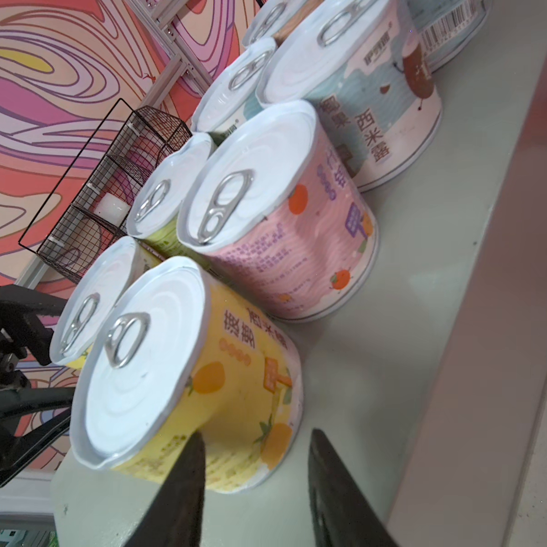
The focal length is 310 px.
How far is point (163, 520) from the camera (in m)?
0.062
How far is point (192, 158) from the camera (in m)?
0.188
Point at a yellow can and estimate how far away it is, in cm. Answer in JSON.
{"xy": [193, 363], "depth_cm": 9.0}
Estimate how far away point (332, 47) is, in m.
0.136
